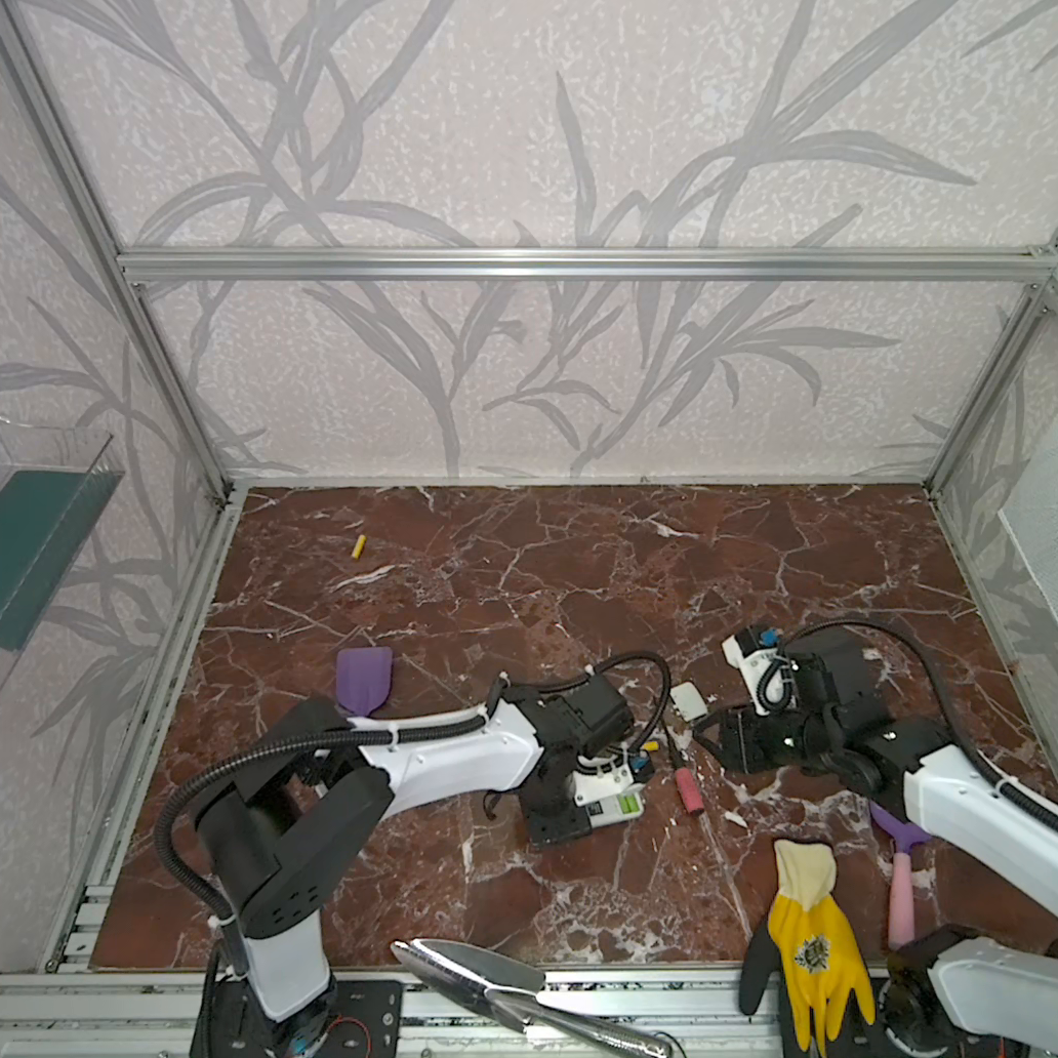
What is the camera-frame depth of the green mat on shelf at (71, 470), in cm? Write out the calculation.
True span ≈ 11.8 cm
Edge pixels: (18, 468), (124, 472)
Span in pixels = sqrt((124 - 18)^2 + (472 - 468)^2) = 106 px
Focal length ≈ 750 px
Distance = focal length * true span / span in pixels = 750 * 11.8 / 106 = 83.5 cm
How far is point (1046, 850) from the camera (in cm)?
49.7
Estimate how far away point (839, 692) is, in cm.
66.8
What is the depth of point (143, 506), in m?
1.084
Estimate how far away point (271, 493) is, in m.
1.261
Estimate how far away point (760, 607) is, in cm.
108.8
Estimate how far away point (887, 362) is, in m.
1.125
